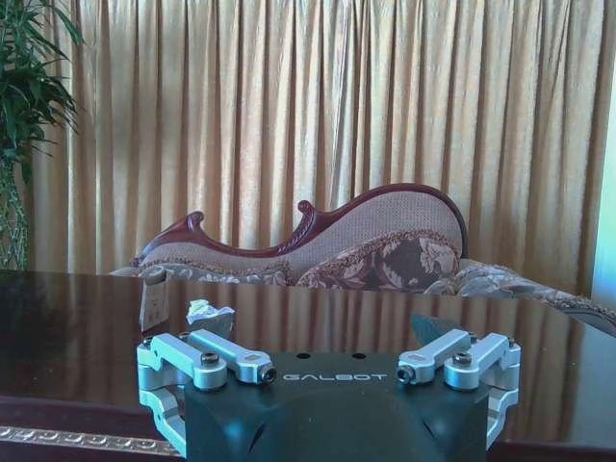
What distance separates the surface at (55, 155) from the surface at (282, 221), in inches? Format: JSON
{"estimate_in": 61.5}
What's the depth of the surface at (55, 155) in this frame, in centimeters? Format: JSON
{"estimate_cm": 245.8}
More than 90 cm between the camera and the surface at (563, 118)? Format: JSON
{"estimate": true}
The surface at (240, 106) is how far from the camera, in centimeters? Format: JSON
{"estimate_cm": 239.4}
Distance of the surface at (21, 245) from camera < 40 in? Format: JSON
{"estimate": false}
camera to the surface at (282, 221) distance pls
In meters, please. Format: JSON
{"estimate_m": 2.429}
